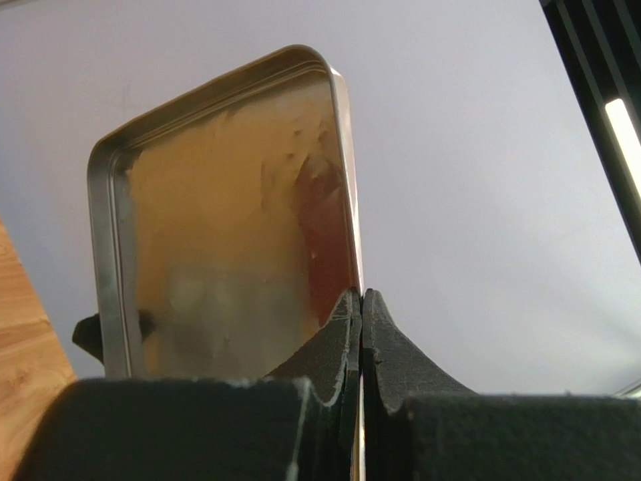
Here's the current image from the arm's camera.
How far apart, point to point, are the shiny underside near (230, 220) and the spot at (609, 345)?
86.8 cm.
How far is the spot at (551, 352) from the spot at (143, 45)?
88.1 cm.
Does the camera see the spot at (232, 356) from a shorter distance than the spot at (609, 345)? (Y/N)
Y.
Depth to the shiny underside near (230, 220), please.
19.4 cm.
